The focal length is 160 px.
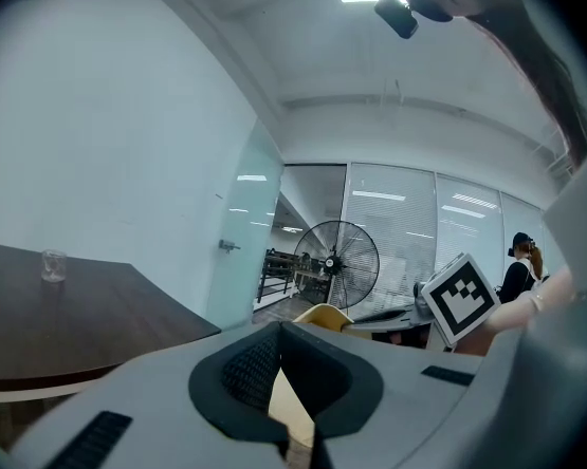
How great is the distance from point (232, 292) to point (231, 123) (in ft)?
6.131

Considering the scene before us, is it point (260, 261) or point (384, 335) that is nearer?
point (384, 335)

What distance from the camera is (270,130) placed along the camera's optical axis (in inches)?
96.85

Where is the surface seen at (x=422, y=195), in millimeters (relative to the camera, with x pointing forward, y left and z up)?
(1876, -1766, 548)

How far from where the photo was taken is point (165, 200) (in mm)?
938

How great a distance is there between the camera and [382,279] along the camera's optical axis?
1841mm

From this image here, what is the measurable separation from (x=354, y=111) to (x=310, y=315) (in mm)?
3346

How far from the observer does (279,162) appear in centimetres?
239.7

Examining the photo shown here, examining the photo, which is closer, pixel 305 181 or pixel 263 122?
pixel 263 122

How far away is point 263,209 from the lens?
7.103 feet

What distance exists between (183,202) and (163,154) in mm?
389

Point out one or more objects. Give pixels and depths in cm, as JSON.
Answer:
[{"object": "container", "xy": [323, 315], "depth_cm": 22.7}]

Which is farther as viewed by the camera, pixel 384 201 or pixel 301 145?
pixel 301 145

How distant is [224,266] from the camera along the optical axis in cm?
157.9

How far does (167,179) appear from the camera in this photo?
93.1 cm

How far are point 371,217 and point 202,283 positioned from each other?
2.133 meters

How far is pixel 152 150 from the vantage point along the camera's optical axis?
78.2 centimetres

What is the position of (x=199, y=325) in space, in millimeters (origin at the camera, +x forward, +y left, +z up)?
(396, 287, -281)
